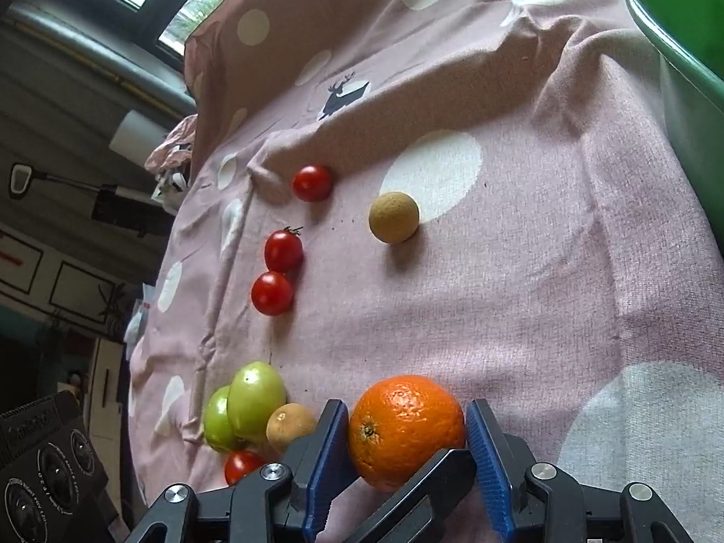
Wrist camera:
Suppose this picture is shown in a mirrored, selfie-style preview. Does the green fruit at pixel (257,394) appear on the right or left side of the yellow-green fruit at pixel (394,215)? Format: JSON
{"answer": "right"}

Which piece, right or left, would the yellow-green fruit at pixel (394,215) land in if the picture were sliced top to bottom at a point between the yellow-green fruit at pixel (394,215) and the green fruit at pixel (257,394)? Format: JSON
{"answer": "right"}

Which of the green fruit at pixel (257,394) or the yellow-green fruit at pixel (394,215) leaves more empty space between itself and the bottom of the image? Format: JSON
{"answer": "the yellow-green fruit"}

